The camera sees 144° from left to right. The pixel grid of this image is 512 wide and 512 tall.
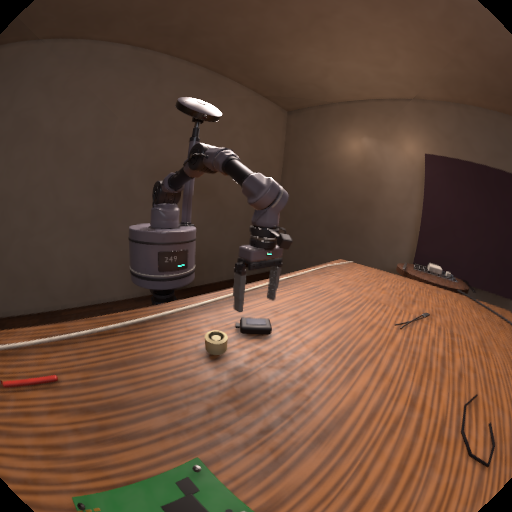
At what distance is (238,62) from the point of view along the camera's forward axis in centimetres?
171.6

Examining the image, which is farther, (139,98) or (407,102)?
(407,102)

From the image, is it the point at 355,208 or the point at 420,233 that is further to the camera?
the point at 355,208

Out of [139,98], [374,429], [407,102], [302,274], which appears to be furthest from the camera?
[407,102]

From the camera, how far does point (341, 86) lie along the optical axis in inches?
75.64

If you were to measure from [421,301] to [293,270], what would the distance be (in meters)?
2.541

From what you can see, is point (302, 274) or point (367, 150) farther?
point (367, 150)

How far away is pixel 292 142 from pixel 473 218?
9.675 ft

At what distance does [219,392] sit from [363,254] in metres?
2.667

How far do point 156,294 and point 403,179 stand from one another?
2827 millimetres

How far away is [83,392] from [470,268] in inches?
116.27

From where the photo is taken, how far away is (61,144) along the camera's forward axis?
1.085 m

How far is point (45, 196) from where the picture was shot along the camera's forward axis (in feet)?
3.674

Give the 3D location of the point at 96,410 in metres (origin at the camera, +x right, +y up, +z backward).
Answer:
(-0.282, -0.273, -0.206)

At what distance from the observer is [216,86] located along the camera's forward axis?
2.031 m

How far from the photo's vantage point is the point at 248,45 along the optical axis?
4.523 feet

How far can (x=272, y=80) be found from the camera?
2.096m

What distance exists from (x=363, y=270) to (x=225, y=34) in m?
2.656

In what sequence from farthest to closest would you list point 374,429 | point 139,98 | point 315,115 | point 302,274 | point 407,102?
point 315,115
point 407,102
point 139,98
point 302,274
point 374,429

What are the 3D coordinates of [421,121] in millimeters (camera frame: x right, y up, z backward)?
(2134, 1735, -1594)

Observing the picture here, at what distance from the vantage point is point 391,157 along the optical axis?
2.028 meters

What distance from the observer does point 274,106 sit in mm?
2810

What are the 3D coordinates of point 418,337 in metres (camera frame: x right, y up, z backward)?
(0.579, -0.290, -0.523)
